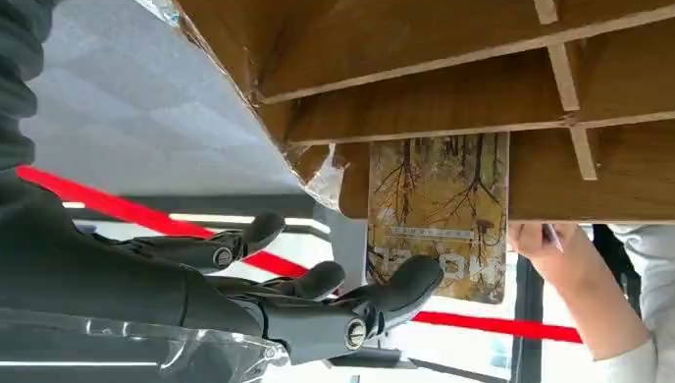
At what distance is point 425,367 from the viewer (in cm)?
346.9

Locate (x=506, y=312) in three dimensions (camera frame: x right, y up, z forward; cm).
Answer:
(130.5, -93.6, 334.3)

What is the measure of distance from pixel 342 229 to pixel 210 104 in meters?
1.20

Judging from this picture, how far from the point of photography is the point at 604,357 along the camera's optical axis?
69.3 cm

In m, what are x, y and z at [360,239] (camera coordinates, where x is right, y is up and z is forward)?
(0.068, -0.143, 1.291)

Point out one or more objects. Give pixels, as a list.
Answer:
- card (440, 216)

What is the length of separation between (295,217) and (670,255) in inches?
108.48

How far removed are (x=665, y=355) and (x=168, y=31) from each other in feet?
5.75

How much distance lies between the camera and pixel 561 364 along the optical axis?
9.861ft

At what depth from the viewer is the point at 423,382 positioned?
3450 millimetres

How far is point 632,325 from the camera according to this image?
683mm

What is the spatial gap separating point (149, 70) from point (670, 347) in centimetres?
203.9

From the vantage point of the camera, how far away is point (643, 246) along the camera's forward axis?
815 millimetres

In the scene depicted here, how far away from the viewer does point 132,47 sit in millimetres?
1773

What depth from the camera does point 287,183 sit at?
125.24 inches
